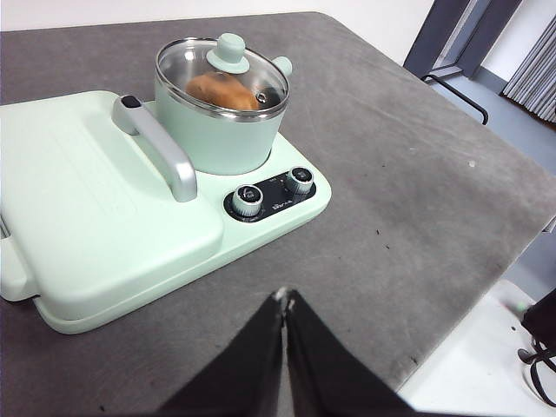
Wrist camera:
Input: Give me the depth of pixel (281, 15).
Output: I'd say 39.9 inches.
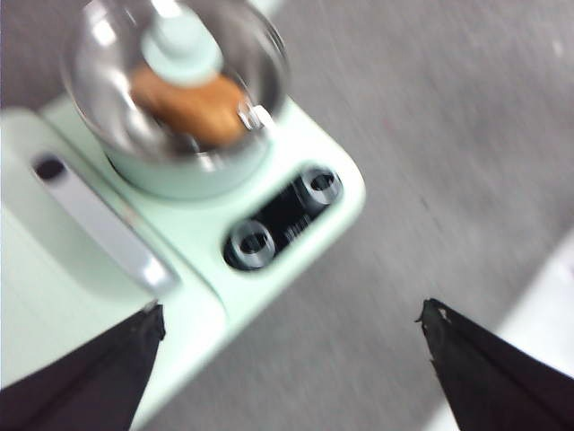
Input: Give me the depth of the potato seen at (190, 106).
Output: I'd say 11.7 inches.
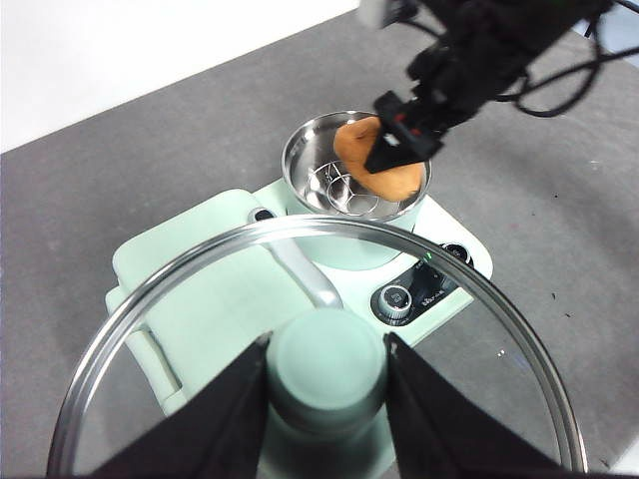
Input: Give me the depth of pixel (236, 115).
Output: I'd say 28.0 inches.
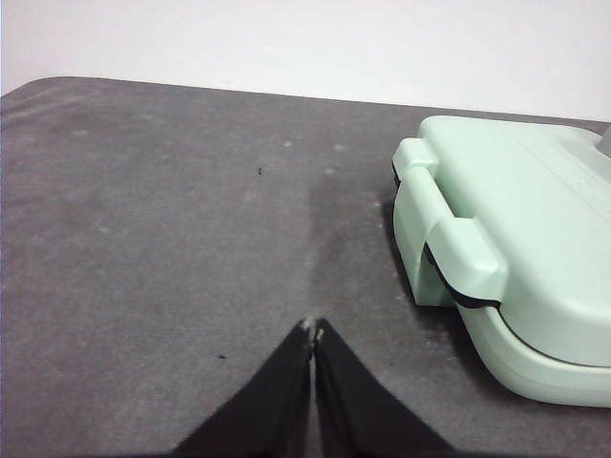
Input: Give me the depth of the grill plate seen at (520, 239).
Output: I'd say 8.8 inches.
